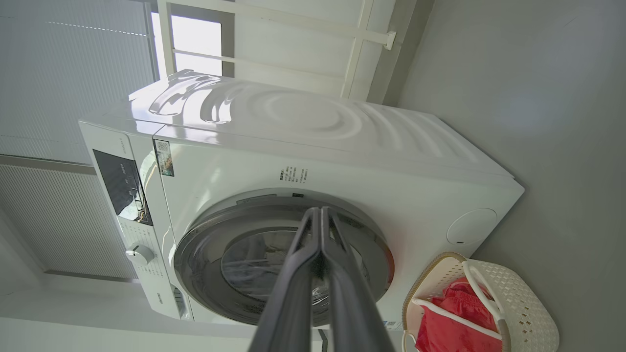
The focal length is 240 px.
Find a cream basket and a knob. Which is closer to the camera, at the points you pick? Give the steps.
Cream basket: at (526, 326), depth: about 34.5 cm
Knob: at (140, 254), depth: about 52.6 cm
Comparison: 34.5 < 52.6
Answer: cream basket
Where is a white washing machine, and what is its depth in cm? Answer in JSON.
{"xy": [225, 153], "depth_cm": 39.8}
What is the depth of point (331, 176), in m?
0.42
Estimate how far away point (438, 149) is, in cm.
53.3
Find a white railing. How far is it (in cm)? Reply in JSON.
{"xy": [357, 32], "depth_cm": 109.5}
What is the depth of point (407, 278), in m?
0.59
